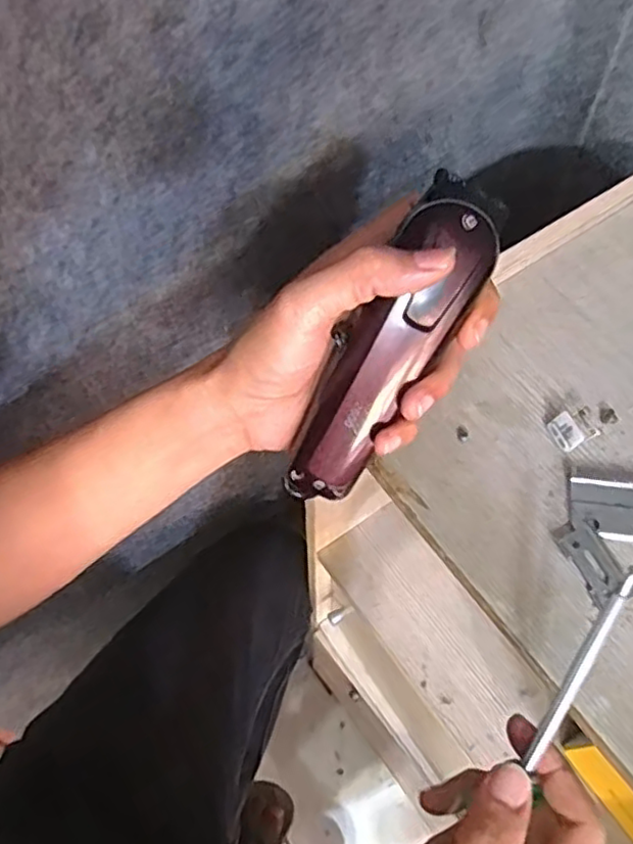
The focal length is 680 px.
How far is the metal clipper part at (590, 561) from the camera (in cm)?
34.3
